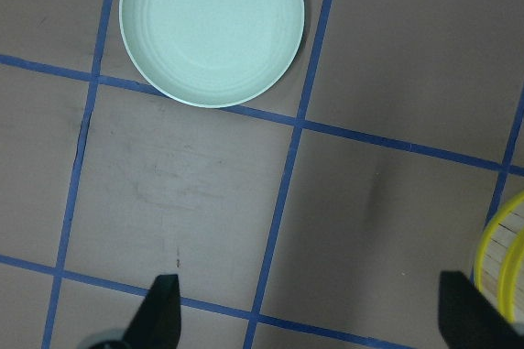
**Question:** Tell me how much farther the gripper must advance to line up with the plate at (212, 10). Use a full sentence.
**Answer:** The along-axis distance from the fingertips to the plate at (212, 10) works out to 33.6 cm.

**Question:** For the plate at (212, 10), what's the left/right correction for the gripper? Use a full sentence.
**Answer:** The lateral offset of the plate at (212, 10) from the gripper fingertips is 8.2 cm left.

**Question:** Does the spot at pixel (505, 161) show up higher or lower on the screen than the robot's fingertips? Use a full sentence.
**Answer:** The spot at pixel (505, 161) is higher in the picture.

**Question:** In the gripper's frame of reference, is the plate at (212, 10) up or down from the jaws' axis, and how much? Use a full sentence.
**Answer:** In the eye-in-hand camera, the up/down gap between the gripper's aim and the plate at (212, 10) is 15.9 cm up.

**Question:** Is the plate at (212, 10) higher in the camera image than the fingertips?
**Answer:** Yes.

